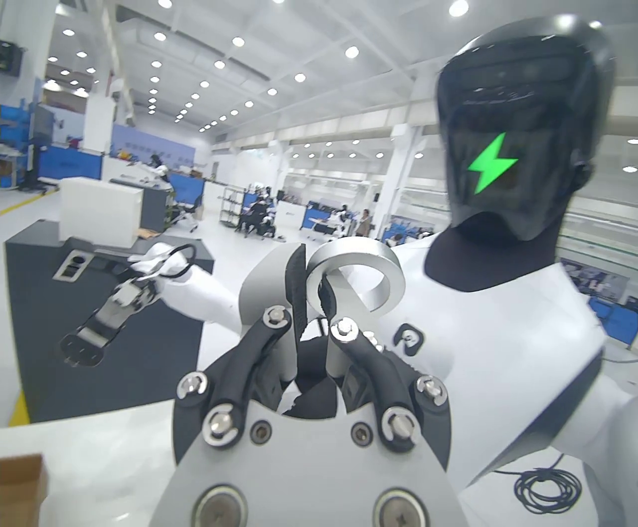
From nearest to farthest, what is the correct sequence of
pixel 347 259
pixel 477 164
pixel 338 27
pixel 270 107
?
1. pixel 347 259
2. pixel 477 164
3. pixel 338 27
4. pixel 270 107

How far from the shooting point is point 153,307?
1083mm

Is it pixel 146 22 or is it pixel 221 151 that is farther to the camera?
pixel 221 151

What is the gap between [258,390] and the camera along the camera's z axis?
0.240 feet

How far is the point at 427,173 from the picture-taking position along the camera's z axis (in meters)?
6.139

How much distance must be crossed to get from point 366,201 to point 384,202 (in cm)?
81.4

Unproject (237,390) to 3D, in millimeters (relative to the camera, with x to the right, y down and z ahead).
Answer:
(-21, 35, 66)

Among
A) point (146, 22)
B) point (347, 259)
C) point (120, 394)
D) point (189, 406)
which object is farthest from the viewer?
point (146, 22)

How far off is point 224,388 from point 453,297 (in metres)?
0.274

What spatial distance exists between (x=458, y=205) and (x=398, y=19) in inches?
211.76

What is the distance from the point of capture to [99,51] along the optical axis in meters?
5.031

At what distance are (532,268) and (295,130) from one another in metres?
8.599

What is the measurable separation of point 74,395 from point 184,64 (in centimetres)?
811.1

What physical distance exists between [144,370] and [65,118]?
25.181 ft

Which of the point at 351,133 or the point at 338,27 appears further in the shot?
the point at 351,133

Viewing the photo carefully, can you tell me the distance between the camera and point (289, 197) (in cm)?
788.5

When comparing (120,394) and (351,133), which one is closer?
(120,394)

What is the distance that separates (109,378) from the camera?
3.600 feet

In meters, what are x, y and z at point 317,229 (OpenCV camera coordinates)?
(0.198, -1.146, 7.297)

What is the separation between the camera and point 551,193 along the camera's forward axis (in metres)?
0.232

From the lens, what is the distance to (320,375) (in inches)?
48.13

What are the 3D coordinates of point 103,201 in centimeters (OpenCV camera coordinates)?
(-82.8, -26.1, 90.8)

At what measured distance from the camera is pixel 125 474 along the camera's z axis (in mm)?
438
